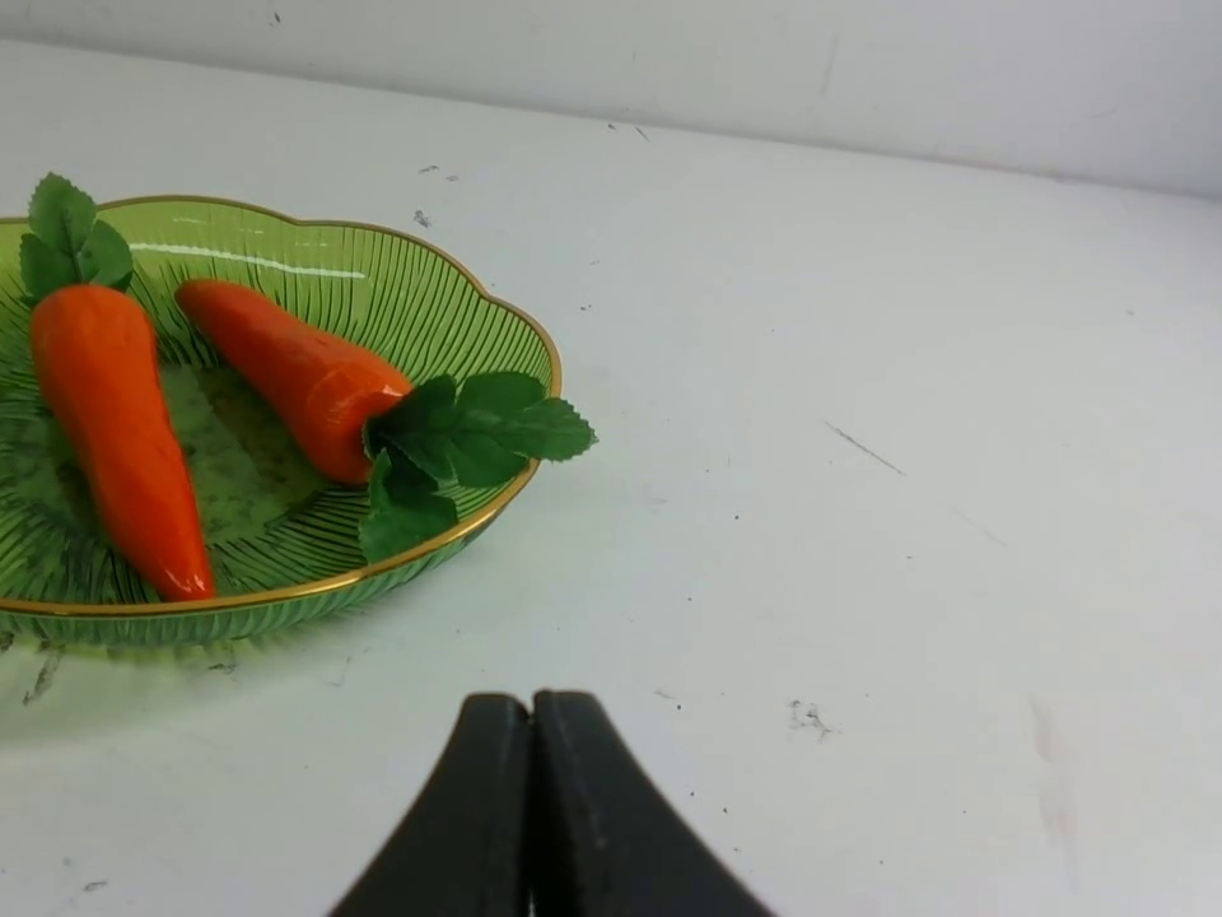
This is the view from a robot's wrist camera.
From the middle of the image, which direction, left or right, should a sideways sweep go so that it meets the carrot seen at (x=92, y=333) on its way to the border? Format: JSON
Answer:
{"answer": "left"}
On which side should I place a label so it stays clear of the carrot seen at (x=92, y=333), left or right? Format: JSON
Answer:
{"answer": "right"}
